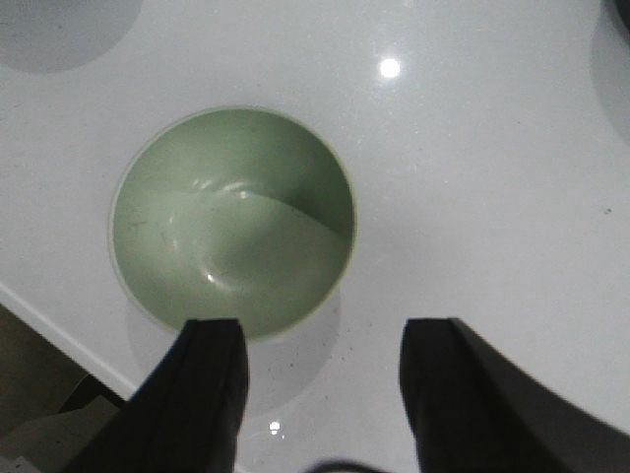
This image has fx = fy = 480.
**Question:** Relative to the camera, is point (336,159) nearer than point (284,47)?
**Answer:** Yes

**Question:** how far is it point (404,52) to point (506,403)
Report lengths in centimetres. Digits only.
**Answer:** 30.7

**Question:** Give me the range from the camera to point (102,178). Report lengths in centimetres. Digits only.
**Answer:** 32.9

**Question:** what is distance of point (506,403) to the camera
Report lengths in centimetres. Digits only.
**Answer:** 7.8

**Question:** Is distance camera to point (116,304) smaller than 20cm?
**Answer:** No

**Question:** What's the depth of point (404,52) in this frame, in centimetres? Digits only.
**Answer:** 34.4

